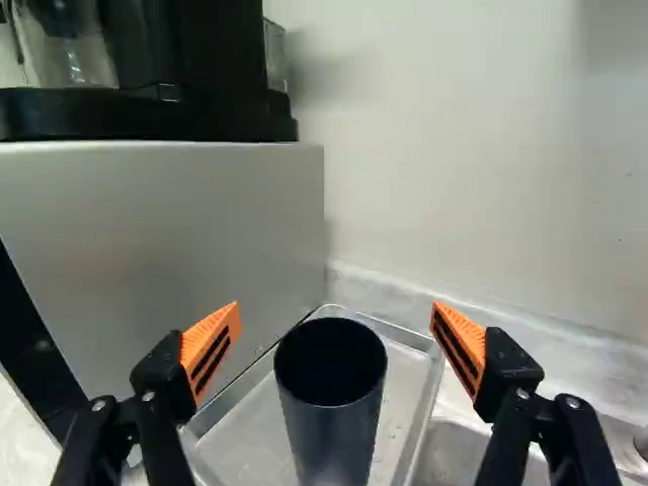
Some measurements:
[INFO] the cup seen at 336,431 depth estimate: 16.0 centimeters
[INFO] camera depth of the tray seen at 247,441: 28.5 centimeters
[INFO] the surface at 336,204 vs the surface at 66,271 depth delta: 32.0 centimeters
[INFO] Distance (the surface at 549,26, the tray seen at 247,441): 59.2 centimeters
[INFO] the surface at 275,79 range from camera: 34.2 centimeters
[INFO] the surface at 549,26 range from camera: 26.0 centimeters
[INFO] the surface at 209,132 depth value: 25.3 centimeters
[INFO] Euclidean distance the cup seen at 336,431 to the surface at 209,132: 29.3 centimeters
